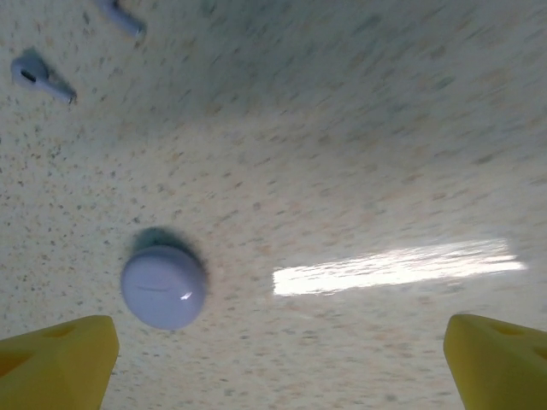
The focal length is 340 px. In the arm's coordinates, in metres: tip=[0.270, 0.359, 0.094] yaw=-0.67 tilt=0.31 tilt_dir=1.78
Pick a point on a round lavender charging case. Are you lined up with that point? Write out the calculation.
Round lavender charging case: at (162, 286)
Going straight down, the gripper lands at: (317, 236)
Gap right in the image ≈ -0.078 m
Gap up in the image ≈ -0.026 m
Image right, in the arm's axes = (cos(yaw), sin(yaw)) = (cos(-0.67), sin(-0.67)) = (0.784, -0.621)
Image up, in the arm's axes = (-sin(yaw), cos(yaw)) = (0.621, 0.784)
Move = gap right * image right + gap up * image up = -0.078 * (0.784, -0.621) + (-0.026) * (0.621, 0.784) = (-0.077, 0.028) m
Target = tip + move = (0.270, 0.359) + (-0.077, 0.028) = (0.193, 0.387) m
Length of the move = sqrt((-0.077)^2 + 0.028^2) = 0.082 m
Lined up (within 0.02 m)? 0.082 >= 0.02, so no
